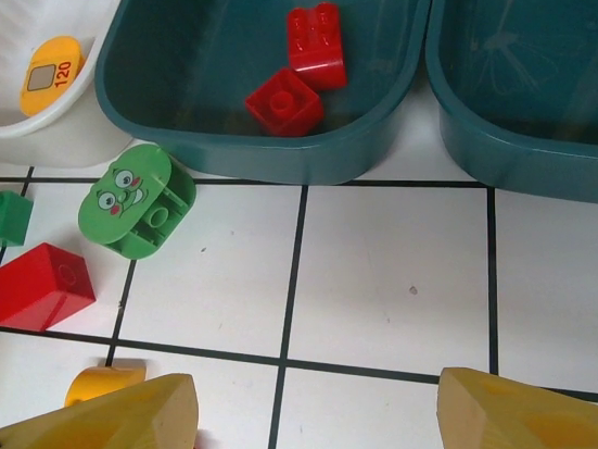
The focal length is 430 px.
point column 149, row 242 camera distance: 244 mm
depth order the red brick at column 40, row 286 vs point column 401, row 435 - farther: The red brick at column 40, row 286
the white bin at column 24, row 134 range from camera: 227 mm
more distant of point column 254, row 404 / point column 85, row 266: Point column 85, row 266
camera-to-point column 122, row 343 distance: 239 mm
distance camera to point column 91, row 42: 330 mm
